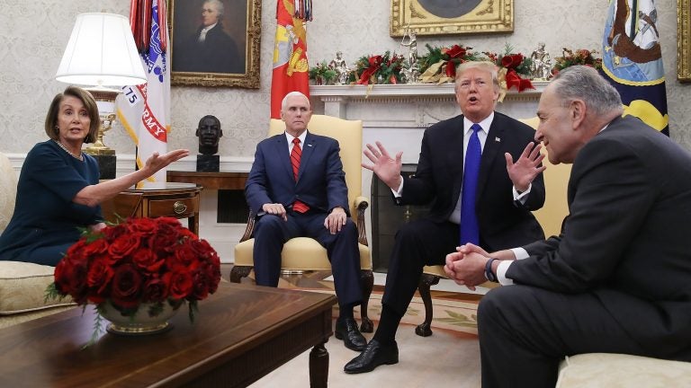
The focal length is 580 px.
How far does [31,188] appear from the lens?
2561mm

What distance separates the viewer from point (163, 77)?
15.2 ft

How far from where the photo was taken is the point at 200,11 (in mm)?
5320

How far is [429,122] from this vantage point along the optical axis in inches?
192

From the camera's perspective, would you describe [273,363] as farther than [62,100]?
No

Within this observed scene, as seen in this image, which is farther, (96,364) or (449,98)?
(449,98)

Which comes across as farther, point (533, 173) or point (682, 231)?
point (533, 173)

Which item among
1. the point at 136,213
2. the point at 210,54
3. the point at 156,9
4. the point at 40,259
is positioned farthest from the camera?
the point at 210,54

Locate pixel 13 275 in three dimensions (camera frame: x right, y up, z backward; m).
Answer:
(-1.31, -0.32, -2.29)

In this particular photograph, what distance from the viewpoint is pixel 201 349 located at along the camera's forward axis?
1446 millimetres

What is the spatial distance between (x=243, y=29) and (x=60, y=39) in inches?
62.9

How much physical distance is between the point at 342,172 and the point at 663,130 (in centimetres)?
226

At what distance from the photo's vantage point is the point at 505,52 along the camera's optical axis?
15.7 feet

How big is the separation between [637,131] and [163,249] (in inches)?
49.6

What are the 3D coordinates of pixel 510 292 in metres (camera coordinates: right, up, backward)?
(0.46, -0.27, -1.61)

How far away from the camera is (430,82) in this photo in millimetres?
4668

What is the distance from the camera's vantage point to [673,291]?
56.5 inches

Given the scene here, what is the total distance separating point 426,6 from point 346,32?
2.48ft

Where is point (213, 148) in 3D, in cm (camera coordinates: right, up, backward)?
(-117, 40, -516)

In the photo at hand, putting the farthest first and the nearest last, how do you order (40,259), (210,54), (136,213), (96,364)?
(210,54) → (136,213) → (40,259) → (96,364)

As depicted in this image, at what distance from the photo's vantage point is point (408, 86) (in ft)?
15.4

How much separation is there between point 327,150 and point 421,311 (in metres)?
1.25

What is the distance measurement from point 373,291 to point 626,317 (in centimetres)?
306
